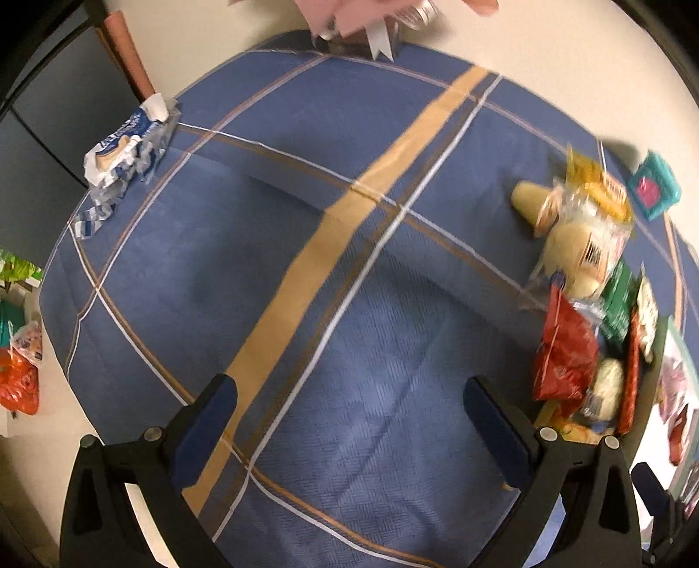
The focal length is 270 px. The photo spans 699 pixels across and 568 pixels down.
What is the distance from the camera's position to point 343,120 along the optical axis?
0.719ft

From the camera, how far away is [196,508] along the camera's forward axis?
12.6 centimetres

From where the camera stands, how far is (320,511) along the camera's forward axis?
5.06 inches

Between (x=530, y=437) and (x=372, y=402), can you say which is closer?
(x=530, y=437)

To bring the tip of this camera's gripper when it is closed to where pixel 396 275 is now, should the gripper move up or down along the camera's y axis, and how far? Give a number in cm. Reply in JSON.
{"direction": "up", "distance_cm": 5.1}

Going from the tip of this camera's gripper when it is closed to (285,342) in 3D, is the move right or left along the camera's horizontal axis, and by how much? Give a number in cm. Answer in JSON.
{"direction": "left", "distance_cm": 3.8}

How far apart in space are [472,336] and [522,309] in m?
0.05

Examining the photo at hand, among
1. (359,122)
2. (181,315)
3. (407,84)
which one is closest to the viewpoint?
(181,315)

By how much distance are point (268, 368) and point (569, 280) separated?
20.6 centimetres

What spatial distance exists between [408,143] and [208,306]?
0.21 metres

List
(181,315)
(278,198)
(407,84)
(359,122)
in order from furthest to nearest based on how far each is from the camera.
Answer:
(407,84) > (359,122) > (278,198) > (181,315)

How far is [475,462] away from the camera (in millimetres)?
134

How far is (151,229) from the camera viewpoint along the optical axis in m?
0.20

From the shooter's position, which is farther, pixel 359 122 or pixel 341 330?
pixel 359 122

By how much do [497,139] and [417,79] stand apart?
13.4cm

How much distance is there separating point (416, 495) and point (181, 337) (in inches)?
7.47

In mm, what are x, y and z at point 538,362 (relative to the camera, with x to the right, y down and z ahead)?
(106, 35, 120)

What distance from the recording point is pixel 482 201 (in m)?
0.19

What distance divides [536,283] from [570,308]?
0.05 m

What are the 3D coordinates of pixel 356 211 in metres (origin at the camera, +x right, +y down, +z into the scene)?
(0.006, -0.063, 0.186)

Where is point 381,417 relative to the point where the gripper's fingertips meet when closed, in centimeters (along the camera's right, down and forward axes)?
(2.0, 3.4, 1.6)

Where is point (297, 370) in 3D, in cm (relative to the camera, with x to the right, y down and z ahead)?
(-3.1, 4.3, 15.7)

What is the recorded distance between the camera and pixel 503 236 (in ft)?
0.58

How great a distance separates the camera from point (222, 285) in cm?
17.5

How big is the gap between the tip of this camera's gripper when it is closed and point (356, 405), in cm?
3.3

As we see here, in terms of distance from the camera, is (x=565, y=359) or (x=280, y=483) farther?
(x=280, y=483)

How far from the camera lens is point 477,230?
179mm
